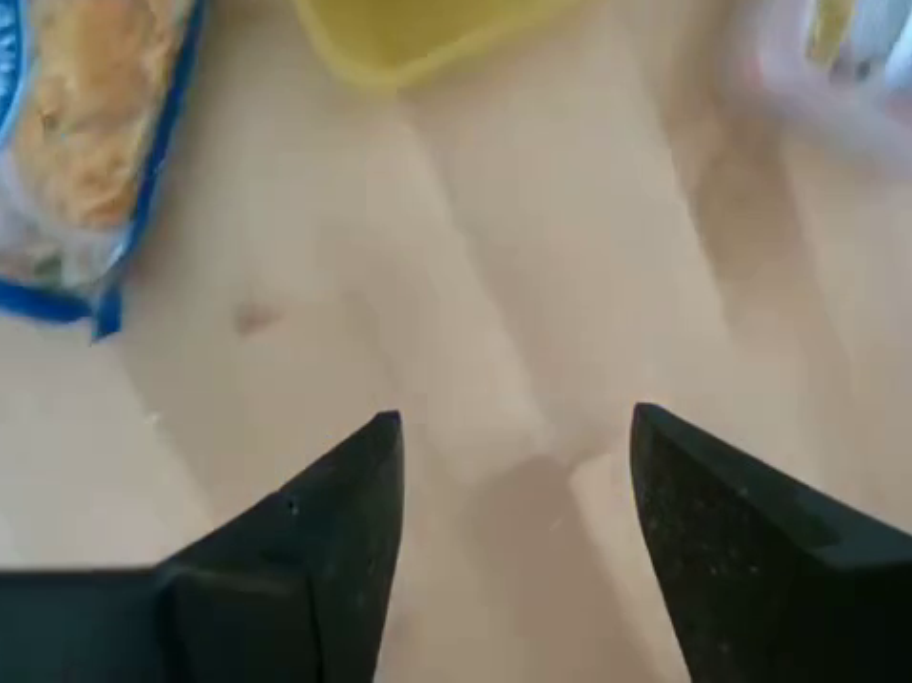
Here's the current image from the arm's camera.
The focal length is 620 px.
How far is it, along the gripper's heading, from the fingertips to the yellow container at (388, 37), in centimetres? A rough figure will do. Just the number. 16
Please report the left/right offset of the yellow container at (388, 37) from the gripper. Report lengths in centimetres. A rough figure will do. 4 left
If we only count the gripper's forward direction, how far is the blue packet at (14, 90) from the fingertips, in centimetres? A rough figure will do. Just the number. 10
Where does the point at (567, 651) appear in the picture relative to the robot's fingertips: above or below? below
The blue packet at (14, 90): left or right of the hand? left
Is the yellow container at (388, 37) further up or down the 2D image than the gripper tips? up
